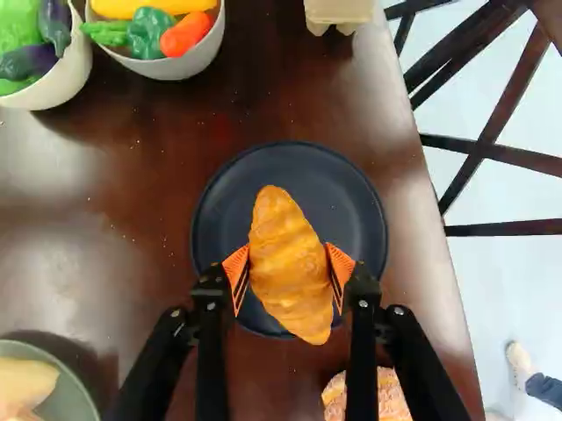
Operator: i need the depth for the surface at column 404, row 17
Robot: About 45.8 centimetres.
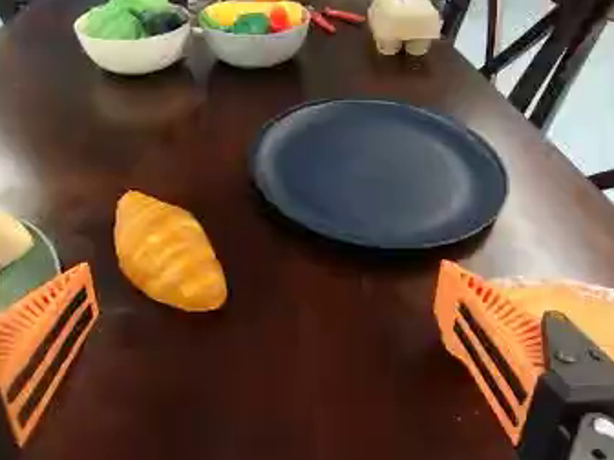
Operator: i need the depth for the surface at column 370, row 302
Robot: About 34.6 centimetres.
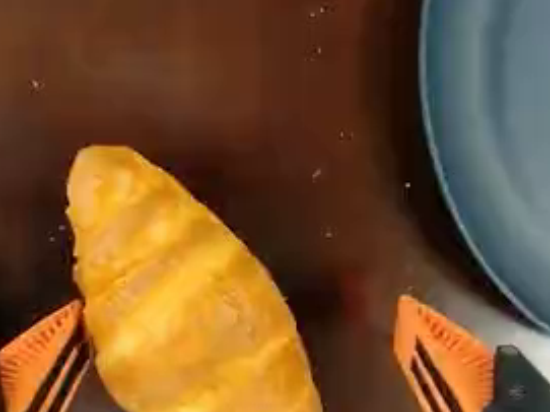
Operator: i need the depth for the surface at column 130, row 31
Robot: About 17.9 centimetres.
